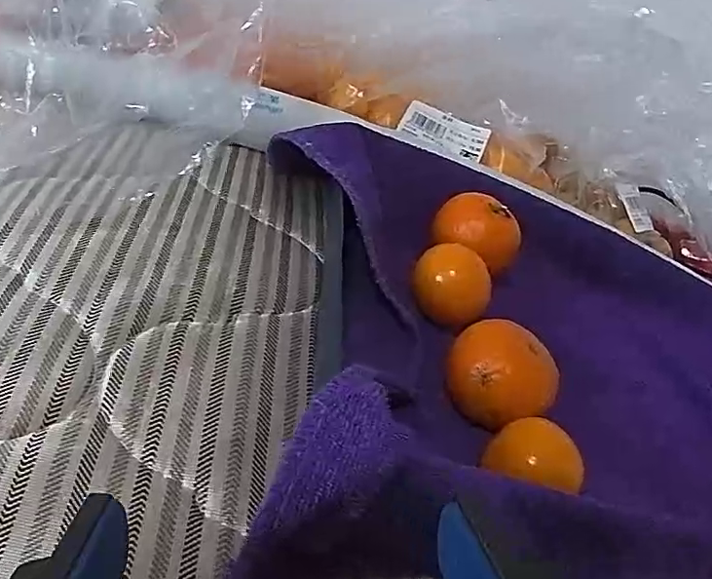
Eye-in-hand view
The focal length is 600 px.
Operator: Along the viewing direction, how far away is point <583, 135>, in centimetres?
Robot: Roughly 42.9 cm.
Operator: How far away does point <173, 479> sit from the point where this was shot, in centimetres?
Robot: Maybe 15.3 cm.
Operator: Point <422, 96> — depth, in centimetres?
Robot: Roughly 39.8 cm from the viewpoint.
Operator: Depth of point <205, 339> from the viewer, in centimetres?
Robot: It's about 19.9 cm away.
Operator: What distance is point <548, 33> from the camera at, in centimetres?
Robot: Roughly 41.6 cm from the viewpoint.
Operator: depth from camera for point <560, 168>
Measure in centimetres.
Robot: About 41.7 cm.
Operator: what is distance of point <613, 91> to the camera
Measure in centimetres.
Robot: I'd estimate 42.9 cm.
